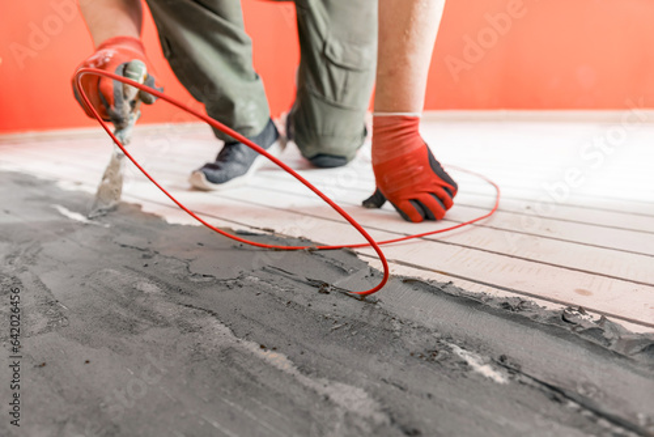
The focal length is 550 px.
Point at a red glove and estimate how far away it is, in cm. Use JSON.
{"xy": [408, 170], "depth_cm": 80.9}
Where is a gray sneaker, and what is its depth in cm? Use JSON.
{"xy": [237, 161], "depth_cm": 109.0}
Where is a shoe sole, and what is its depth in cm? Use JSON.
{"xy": [237, 181], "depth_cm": 107.8}
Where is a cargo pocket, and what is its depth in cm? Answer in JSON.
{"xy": [348, 72], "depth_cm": 116.7}
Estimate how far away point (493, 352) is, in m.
0.519
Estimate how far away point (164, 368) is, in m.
0.510
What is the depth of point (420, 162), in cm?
80.9
